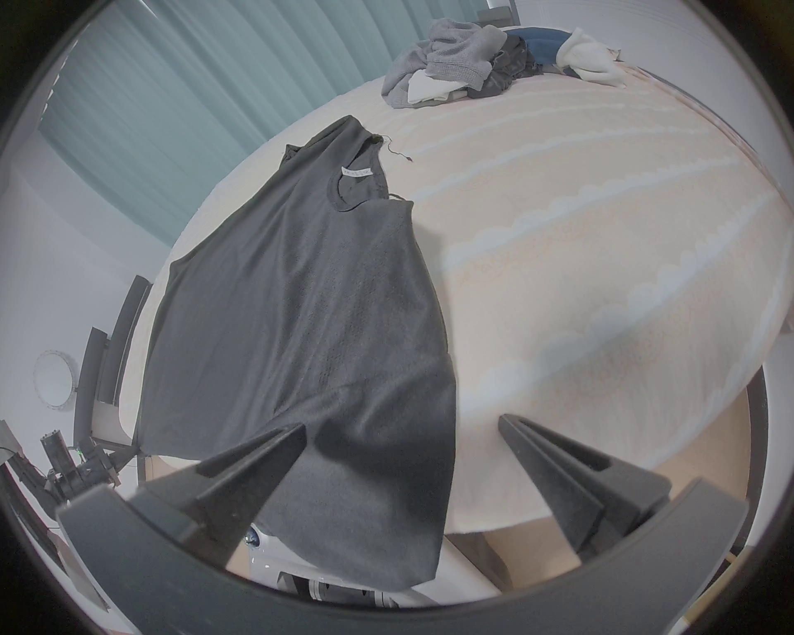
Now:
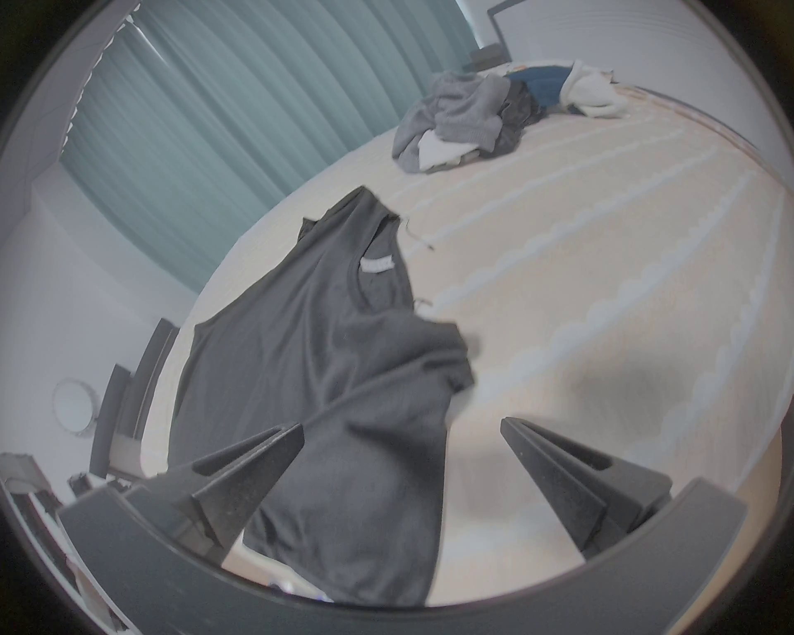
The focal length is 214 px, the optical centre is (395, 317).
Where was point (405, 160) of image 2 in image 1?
[394, 96]
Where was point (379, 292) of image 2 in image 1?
[356, 196]
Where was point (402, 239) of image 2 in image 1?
[383, 155]
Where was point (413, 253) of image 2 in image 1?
[392, 165]
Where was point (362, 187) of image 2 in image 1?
[349, 116]
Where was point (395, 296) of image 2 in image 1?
[371, 194]
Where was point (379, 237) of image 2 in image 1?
[361, 155]
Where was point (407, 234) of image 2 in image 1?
[388, 151]
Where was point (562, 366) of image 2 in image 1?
[528, 242]
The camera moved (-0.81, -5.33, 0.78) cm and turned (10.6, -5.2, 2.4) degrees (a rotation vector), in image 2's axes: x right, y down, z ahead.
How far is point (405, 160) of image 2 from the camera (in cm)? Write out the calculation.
Match in image 1: (394, 96)
Lens distortion: too large to triangulate
Estimated depth ≈ 33.0 cm
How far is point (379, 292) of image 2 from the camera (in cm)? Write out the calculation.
Match in image 1: (356, 196)
Lens distortion: too large to triangulate
Estimated depth ≈ 19.5 cm
